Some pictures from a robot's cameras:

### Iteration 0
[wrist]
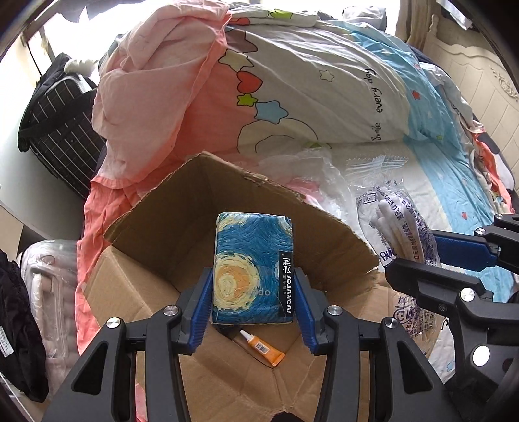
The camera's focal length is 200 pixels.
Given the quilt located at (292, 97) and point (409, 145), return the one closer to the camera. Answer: quilt located at (292, 97)

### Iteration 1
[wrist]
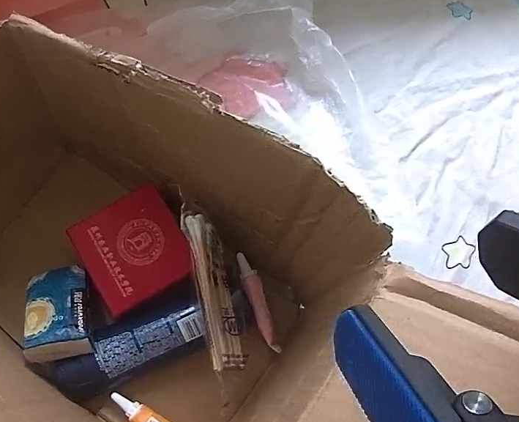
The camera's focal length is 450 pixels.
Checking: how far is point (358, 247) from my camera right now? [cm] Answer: 21.0
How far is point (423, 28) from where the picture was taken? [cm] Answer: 43.0

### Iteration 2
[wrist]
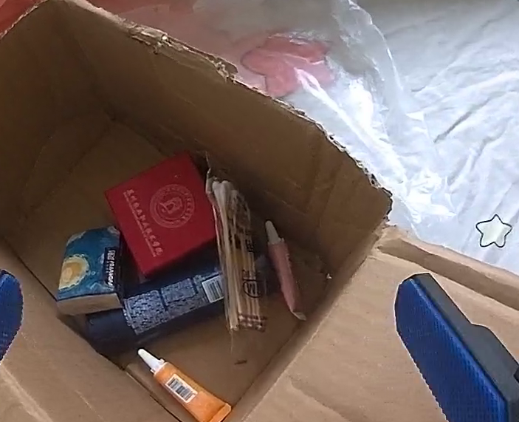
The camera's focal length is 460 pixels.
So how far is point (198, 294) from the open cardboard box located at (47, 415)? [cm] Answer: 14.5
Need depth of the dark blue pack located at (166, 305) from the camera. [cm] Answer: 29.4
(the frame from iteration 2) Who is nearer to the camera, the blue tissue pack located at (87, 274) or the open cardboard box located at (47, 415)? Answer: open cardboard box

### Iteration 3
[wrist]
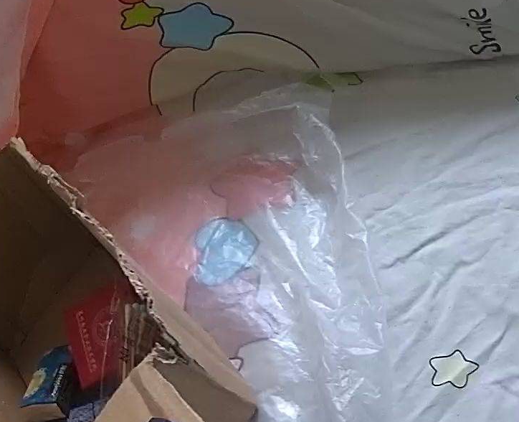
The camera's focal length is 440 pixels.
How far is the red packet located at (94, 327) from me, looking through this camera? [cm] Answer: 31.9
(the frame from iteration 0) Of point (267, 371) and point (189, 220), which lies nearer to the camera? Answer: point (267, 371)
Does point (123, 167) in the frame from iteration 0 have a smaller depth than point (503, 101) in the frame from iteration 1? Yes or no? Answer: Yes
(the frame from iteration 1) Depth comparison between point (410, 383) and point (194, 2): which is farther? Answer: point (194, 2)
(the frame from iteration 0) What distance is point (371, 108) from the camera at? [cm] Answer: 33.6
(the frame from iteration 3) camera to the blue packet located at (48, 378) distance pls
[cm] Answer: 30.5
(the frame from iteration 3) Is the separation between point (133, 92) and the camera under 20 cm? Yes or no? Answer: No
